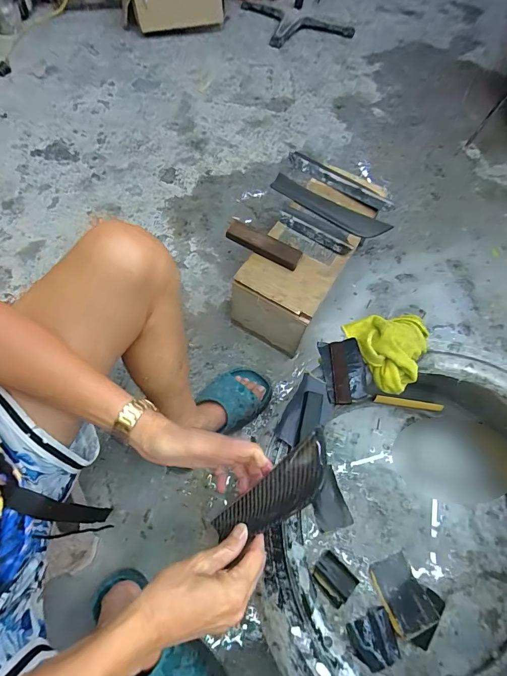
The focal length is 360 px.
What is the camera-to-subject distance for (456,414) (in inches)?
30.07

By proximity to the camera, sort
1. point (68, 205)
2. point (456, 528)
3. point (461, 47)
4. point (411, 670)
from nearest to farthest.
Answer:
1. point (411, 670)
2. point (456, 528)
3. point (68, 205)
4. point (461, 47)

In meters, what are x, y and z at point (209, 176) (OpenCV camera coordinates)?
(-0.135, -0.496, 1.088)

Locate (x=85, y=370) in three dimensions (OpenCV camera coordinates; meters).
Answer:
(-0.179, 0.035, 0.378)

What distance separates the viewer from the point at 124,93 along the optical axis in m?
1.221

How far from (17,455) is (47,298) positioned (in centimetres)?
19.3

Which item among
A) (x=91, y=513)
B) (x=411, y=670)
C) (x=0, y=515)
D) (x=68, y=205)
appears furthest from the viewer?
(x=68, y=205)

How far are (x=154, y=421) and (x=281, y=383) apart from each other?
45.7 cm

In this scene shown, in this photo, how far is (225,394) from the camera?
2.371ft

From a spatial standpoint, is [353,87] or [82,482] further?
[353,87]

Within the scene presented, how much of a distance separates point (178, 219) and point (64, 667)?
37.01 inches

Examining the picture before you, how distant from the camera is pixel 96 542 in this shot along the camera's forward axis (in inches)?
25.49

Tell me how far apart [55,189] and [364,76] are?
1176 mm

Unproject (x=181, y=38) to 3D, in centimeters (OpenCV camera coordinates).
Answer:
(-28.6, -118.4, 140.3)

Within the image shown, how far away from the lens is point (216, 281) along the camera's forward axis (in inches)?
36.65

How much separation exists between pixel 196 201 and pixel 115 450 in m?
0.713

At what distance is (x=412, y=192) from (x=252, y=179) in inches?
19.66

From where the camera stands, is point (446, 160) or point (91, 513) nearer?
point (91, 513)

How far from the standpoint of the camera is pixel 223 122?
1.214 m

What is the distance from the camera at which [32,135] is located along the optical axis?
3.678ft

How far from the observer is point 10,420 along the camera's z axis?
41.0cm

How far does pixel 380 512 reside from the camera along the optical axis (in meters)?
0.698

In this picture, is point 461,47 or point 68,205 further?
point 461,47
